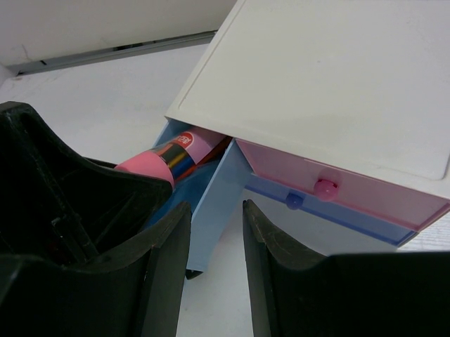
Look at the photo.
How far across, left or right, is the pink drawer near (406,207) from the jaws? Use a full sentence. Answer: The left/right displacement of the pink drawer near (406,207) relative to the tool tip is 5.1 in right.
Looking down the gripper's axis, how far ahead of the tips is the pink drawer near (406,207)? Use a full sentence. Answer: The pink drawer near (406,207) lies ahead of the gripper tips, along the gripper axis, by 0.8 in.
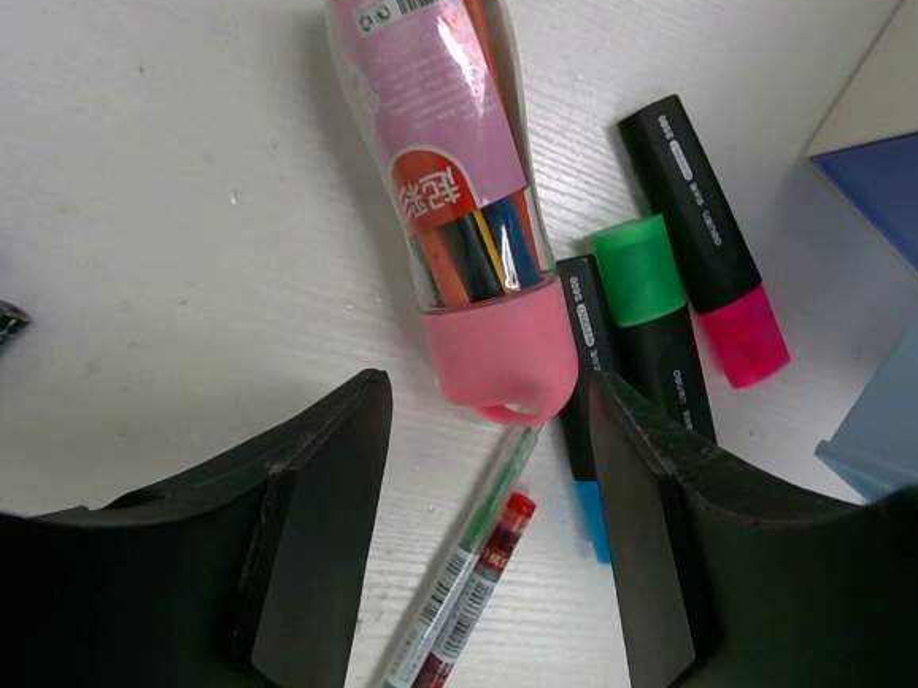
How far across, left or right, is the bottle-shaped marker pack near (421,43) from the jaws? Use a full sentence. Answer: The left/right displacement of the bottle-shaped marker pack near (421,43) relative to the tool tip is 0.6 in left.
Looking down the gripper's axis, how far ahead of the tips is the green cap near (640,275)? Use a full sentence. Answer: The green cap near (640,275) lies ahead of the gripper tips, along the gripper axis, by 2.3 in.
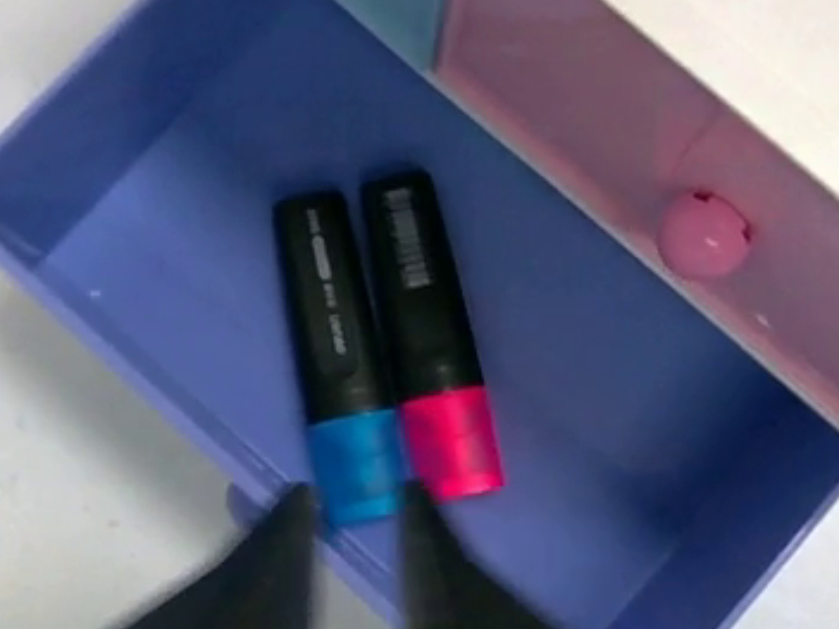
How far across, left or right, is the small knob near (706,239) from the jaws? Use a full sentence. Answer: The left/right displacement of the small knob near (706,239) relative to the tool tip is 2.8 in right.
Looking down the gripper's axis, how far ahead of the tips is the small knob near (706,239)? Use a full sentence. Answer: The small knob near (706,239) lies ahead of the gripper tips, along the gripper axis, by 2.6 in.
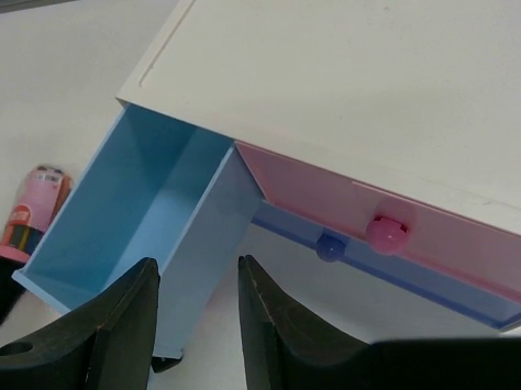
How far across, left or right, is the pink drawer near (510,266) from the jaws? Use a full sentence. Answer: The left/right displacement of the pink drawer near (510,266) relative to the tool tip is 5.0 in right.
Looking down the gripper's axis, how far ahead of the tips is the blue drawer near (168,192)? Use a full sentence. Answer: The blue drawer near (168,192) lies ahead of the gripper tips, along the gripper axis, by 4.6 in.
